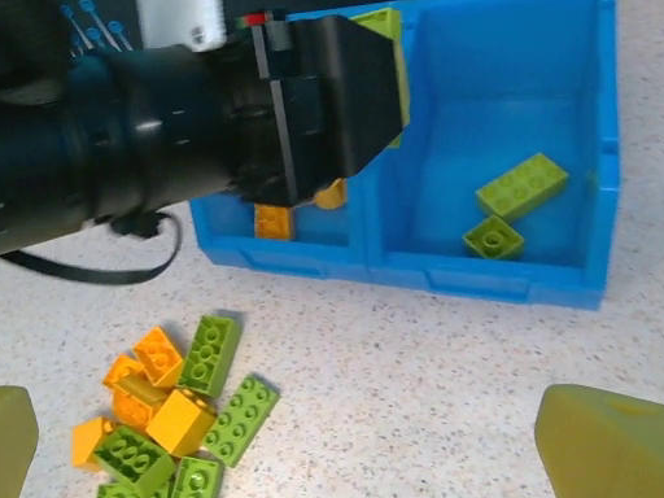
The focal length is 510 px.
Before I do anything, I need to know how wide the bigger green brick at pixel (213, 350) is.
Roughly 0.037 m
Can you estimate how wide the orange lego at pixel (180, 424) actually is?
Roughly 0.041 m
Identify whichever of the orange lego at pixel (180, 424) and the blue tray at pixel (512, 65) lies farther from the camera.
The blue tray
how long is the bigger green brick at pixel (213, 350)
Roughly 0.065 m
